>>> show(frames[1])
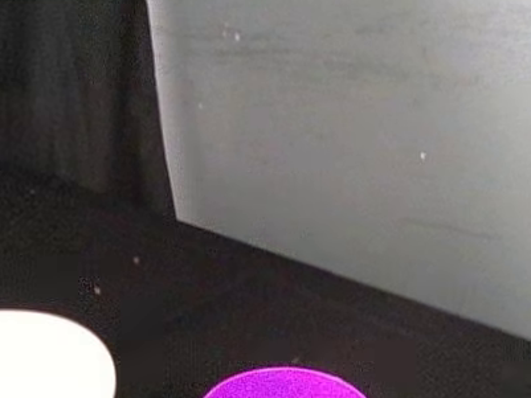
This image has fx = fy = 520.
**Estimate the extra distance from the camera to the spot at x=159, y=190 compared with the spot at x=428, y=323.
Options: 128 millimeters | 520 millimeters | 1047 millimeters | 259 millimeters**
520 millimeters

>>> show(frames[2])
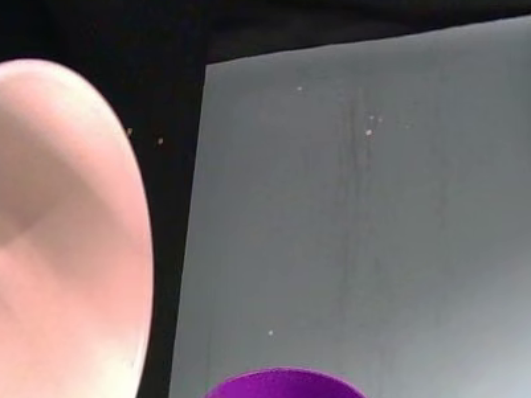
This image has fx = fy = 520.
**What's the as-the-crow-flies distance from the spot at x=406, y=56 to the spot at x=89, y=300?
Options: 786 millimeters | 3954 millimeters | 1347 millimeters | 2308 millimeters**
786 millimeters

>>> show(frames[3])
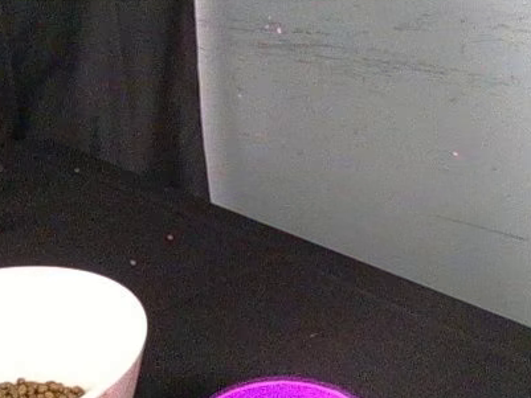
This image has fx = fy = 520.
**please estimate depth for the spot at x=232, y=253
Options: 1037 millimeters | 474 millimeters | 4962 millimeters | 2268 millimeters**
474 millimeters

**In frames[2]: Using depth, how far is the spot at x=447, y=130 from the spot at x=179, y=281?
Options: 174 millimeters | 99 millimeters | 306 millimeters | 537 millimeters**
537 millimeters

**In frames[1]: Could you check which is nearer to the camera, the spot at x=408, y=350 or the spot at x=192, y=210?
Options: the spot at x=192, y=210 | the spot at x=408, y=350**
the spot at x=408, y=350

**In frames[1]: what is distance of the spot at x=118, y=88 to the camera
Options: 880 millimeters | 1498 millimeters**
880 millimeters

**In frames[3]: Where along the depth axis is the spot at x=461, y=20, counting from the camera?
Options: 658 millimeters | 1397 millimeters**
658 millimeters

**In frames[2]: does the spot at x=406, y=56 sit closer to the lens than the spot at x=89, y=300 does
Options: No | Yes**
No

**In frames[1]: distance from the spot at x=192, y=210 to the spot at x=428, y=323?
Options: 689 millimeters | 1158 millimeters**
689 millimeters

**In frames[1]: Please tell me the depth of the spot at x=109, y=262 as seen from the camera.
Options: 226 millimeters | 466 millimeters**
466 millimeters

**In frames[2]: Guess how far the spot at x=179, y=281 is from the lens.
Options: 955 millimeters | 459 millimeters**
459 millimeters

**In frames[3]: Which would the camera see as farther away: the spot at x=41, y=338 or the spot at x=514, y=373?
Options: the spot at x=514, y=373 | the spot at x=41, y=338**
the spot at x=514, y=373

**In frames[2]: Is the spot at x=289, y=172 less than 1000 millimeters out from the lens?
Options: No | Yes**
Yes

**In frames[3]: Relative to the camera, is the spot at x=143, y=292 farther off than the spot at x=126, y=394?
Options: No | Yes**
Yes

